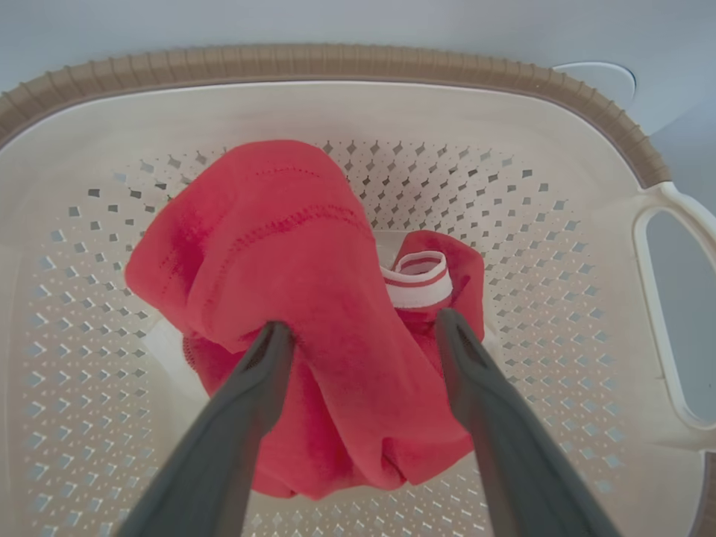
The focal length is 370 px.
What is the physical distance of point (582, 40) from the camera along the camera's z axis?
0.610 feet

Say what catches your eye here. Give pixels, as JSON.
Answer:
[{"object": "red clothes", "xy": [277, 247]}]

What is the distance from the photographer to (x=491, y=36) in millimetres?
177

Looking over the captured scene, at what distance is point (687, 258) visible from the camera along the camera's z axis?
0.389m

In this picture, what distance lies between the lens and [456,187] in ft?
0.669

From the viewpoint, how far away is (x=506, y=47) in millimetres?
185

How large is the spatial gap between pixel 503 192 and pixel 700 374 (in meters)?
0.360

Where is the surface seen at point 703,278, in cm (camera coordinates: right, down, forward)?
(39.1, 1.1, 38.8)

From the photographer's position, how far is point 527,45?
0.609 feet

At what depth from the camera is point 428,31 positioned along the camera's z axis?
0.558 feet

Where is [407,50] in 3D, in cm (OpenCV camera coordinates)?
(2.2, -9.6, 16.3)

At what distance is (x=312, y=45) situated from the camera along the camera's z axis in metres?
0.164

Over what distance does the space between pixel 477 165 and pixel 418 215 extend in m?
0.054
